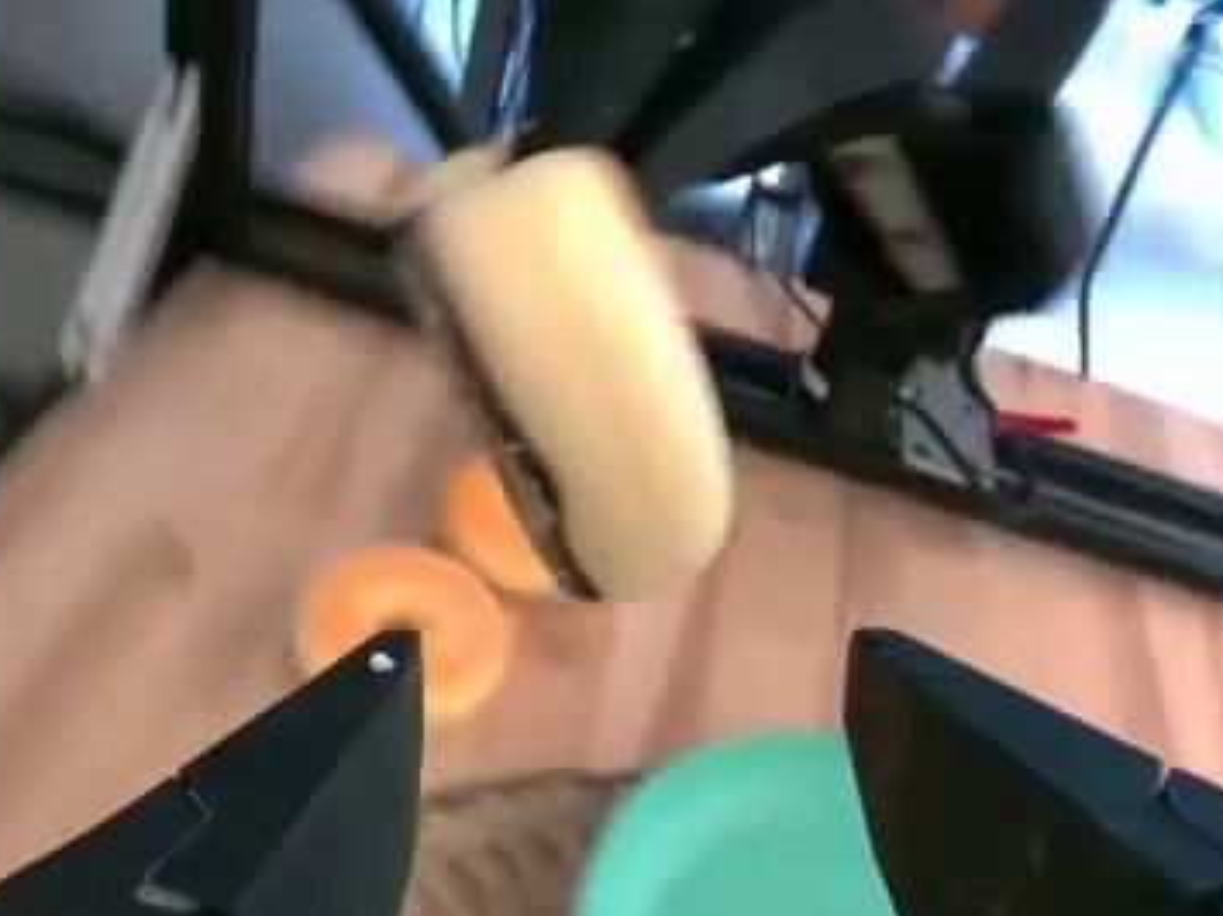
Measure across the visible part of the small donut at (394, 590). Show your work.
True size: about 8.8 cm
Edge pixels: (311, 590), (507, 667)
Apparent size = sqrt((507 - 311)^2 + (667 - 590)^2) = 211 px
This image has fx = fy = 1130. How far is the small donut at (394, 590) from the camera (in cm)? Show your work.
Distance from the camera = focal length * true size / apparent size = 1130 * 8.8 / 211 = 47.1 cm
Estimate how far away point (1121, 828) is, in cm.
6.8
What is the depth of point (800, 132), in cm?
19.7
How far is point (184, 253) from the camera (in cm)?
63.1
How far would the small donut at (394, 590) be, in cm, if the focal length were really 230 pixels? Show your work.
Distance from the camera = focal length * true size / apparent size = 230 * 8.8 / 211 = 9.6 cm
